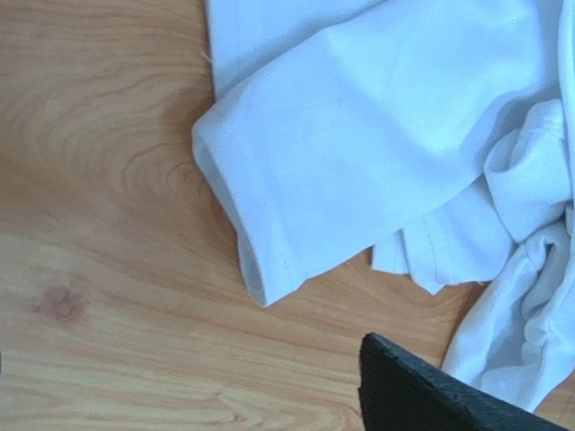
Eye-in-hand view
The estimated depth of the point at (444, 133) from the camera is 11 inches.
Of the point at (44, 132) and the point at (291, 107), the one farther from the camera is the point at (291, 107).
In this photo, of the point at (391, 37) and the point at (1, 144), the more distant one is the point at (391, 37).
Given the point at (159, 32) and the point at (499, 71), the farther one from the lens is the point at (499, 71).
